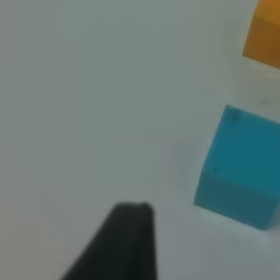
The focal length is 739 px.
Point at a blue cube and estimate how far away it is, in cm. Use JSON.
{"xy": [247, 163], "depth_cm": 36.1}
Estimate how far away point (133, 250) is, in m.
0.10
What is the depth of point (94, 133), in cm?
40.3
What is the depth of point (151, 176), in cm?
39.2
